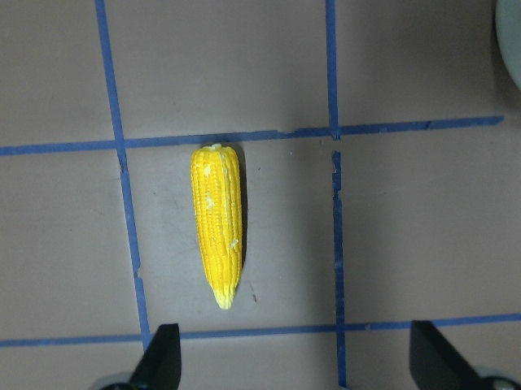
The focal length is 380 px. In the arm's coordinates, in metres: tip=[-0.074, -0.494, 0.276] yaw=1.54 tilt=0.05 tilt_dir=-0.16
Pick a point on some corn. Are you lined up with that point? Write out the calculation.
Corn: at (216, 182)
Spot straight below the gripper: (276, 207)
Gap right in the picture ≈ -0.061 m
Gap up in the picture ≈ 0.036 m
Picture right, in the arm's axes = (cos(yaw), sin(yaw)) = (cos(1.54), sin(1.54)) = (0.031, 1.000)
Picture up, in the arm's axes = (-sin(yaw), cos(yaw)) = (-1.000, 0.031)
Move = gap right × picture right + gap up × picture up = -0.061 × (0.031, 1.000) + 0.036 × (-1.000, 0.031) = (-0.038, -0.060) m
New position = tip + move = (-0.074, -0.494) + (-0.038, -0.060) = (-0.112, -0.554) m
Length of the move = √((-0.038)² + (-0.060)²) = 0.071 m
Lined up (within 0.02 m)? 0.071 ≥ 0.02, so no
